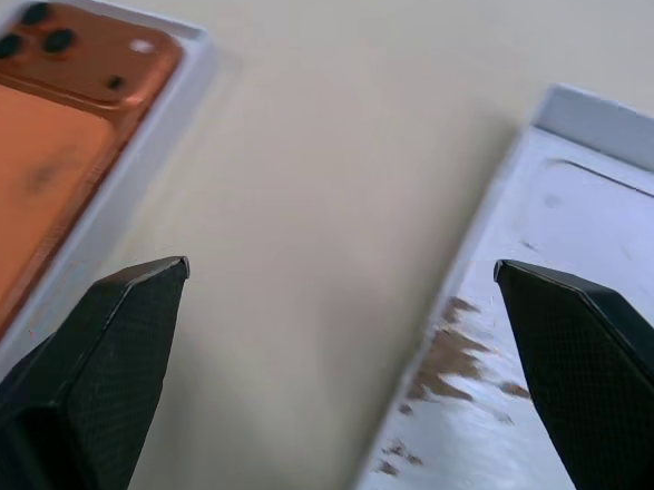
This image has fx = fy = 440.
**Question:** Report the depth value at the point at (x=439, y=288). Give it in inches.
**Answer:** It's 6 inches away.

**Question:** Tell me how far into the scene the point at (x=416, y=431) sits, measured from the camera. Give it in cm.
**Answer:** Approximately 12 centimetres.

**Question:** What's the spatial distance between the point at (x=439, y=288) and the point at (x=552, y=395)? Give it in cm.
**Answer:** The distance is about 7 centimetres.

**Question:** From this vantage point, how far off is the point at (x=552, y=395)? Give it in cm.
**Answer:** 8 centimetres or so.

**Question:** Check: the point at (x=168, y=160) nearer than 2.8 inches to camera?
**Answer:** No.

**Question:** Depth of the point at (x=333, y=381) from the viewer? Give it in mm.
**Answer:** 136 millimetres.

